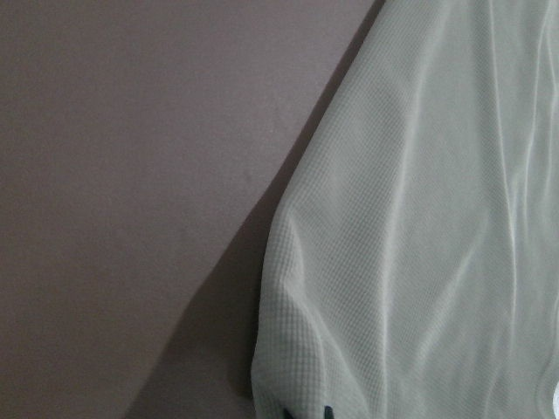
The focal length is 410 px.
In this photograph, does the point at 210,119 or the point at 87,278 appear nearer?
the point at 87,278

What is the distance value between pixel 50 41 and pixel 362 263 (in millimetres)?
166

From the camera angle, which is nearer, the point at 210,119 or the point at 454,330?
the point at 210,119

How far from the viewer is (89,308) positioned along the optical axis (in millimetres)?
138

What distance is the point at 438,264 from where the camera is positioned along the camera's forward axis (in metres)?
0.26

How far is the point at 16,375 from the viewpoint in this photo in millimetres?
126

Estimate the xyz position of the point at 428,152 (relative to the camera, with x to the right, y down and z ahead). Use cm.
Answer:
(9.3, -3.7, 25.5)

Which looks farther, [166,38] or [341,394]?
[341,394]

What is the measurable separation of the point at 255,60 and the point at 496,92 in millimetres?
210

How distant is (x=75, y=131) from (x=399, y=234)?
174 mm

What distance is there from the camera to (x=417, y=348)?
0.811 ft

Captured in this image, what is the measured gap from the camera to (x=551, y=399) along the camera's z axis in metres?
0.37

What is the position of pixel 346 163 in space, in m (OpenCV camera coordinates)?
(0.034, -0.025, 0.208)

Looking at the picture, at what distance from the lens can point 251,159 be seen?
178mm

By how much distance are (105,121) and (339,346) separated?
14.4cm

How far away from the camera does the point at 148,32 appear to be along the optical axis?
152mm

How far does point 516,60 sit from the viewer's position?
1.085 feet

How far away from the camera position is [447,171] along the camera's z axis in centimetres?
26.7

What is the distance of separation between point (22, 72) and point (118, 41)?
0.03 metres

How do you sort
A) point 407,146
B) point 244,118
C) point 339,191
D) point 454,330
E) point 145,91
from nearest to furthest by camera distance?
point 145,91
point 244,118
point 339,191
point 407,146
point 454,330

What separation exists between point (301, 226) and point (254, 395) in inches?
2.99

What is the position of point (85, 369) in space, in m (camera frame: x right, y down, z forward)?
(-0.066, 0.054, 0.137)

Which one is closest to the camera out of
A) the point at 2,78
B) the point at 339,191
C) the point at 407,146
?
the point at 2,78
